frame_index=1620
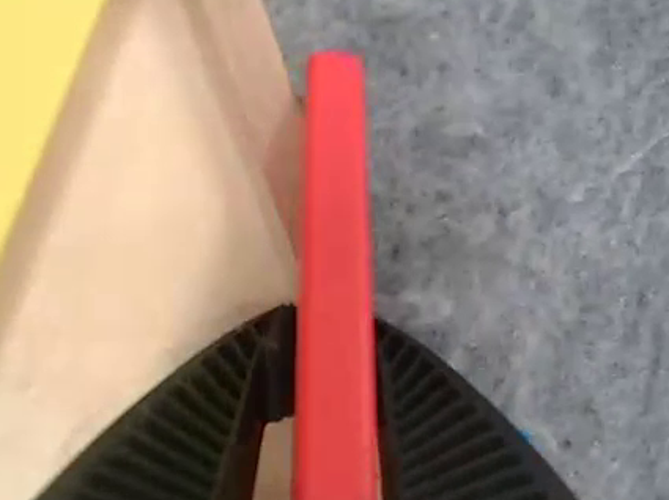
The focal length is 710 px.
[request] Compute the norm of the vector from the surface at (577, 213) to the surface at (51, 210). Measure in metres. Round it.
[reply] 0.11
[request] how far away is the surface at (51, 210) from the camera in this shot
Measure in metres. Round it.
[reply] 0.11
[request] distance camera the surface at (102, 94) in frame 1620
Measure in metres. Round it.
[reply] 0.10
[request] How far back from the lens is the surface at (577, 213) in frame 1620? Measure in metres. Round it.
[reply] 0.16
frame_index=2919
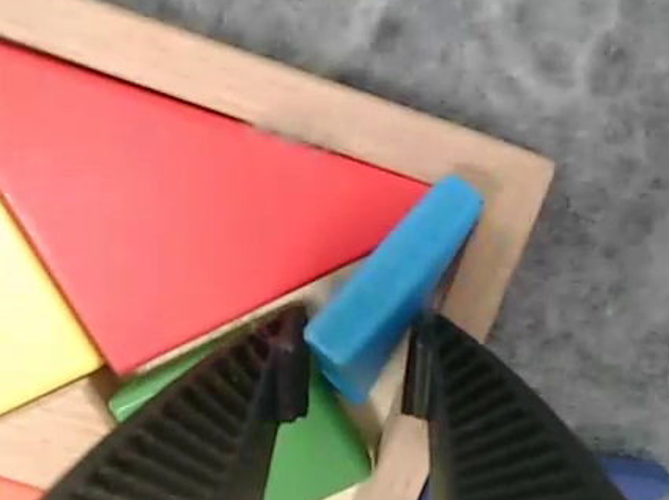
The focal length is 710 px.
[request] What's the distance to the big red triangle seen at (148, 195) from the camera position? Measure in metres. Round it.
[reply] 0.12
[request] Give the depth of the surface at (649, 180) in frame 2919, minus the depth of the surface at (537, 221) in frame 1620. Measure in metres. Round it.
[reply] -0.03
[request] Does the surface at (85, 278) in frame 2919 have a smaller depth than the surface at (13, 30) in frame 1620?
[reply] No
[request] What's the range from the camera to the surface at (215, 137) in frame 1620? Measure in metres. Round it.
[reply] 0.11
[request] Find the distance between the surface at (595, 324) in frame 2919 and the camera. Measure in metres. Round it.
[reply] 0.14
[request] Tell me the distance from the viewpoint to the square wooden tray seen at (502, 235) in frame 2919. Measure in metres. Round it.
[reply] 0.12
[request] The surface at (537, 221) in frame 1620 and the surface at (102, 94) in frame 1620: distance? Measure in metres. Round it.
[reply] 0.10
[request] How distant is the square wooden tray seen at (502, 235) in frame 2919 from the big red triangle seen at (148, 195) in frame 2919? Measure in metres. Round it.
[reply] 0.06
